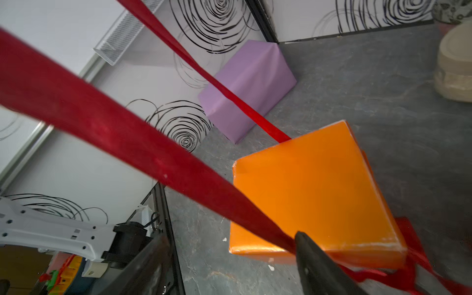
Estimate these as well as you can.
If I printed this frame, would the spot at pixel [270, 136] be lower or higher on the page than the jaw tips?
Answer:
Higher.
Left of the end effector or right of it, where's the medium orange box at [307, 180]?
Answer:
Right.
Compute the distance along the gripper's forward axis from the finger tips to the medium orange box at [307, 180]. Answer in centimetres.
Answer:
Roughly 10.0 centimetres.
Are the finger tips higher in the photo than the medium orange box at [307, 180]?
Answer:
No.
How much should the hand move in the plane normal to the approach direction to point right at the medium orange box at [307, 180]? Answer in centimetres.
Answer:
9.1 centimetres to the right, 3.6 centimetres down.
